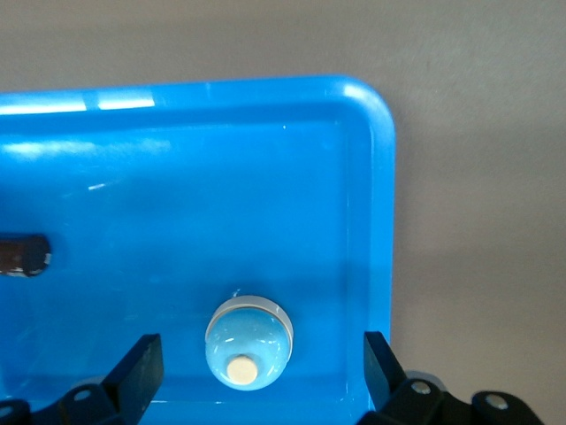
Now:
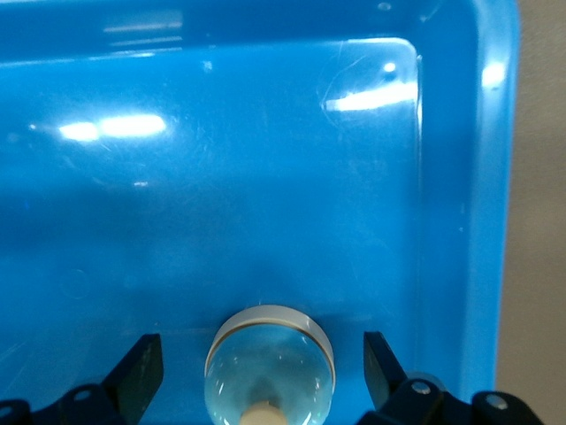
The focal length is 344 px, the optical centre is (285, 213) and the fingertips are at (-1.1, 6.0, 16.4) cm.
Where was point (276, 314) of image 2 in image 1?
[254, 301]
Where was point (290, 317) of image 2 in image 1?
[263, 303]
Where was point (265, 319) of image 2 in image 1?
[247, 304]
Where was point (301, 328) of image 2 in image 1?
[270, 311]
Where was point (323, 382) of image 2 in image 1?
[283, 347]
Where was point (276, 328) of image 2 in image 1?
[253, 310]
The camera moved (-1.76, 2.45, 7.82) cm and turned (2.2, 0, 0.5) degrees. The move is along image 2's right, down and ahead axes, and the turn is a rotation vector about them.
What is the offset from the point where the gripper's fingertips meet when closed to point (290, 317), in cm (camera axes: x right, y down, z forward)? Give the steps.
Same point in image 1: (263, 303)
Lens distortion: small
With the camera's turn undone = (263, 303) rotated by (-2.2, 0, -0.5) degrees = (264, 317)
Disparity in x = 264 - 290 = -26 px
Pixels from centre = 264 - 285 = -21 px
Depth = (focal length × move right - pixels from centre × move ahead) / disparity = (344 × (-1.76) - (-21) × 7.82) / (-26) = (-605.44 - (-164.22)) / (-26) = -441.22 / (-26) = 17.0 cm
Right of the camera = (x - centre x) × depth / focal length = (290 - 285) × 17.0 / 344 = 0.2 cm
Down from the camera = (y - centre y) × depth / focal length = (317 - 213) × 17.0 / 344 = 5.1 cm
From the fingertips = (right, down, depth) - fingertips = (0.2, 5.1, 17.0) - (-1.1, 6.0, 16.4) = (1.3, -0.9, 0.6) cm
Is that point where the fingertips would close? maybe
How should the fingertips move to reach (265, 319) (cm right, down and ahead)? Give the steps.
Same point in image 1: (247, 304)
Lens distortion: small
With the camera's turn undone = (247, 304) rotated by (-2.2, 0, -0.5) degrees = (247, 319)
Disparity in x = 247 - 265 = -18 px
Pixels from centre = 247 - 285 = -38 px
Depth = (focal length × move right - pixels from centre × move ahead) / disparity = (344 × (-1.76) - (-38) × 7.82) / (-18) = (-605.44 - (-297.16)) / (-18) = -308.28 / (-18) = 17.1 cm
Right of the camera = (x - centre x) × depth / focal length = (265 - 285) × 17.1 / 344 = -1.0 cm
Down from the camera = (y - centre y) × depth / focal length = (319 - 213) × 17.1 / 344 = 5.3 cm
From the fingertips = (right, down, depth) - fingertips = (-1.0, 5.3, 17.1) - (-1.1, 6.0, 16.4) = (0.1, -0.7, 0.7) cm
Is that point where the fingertips would close? maybe
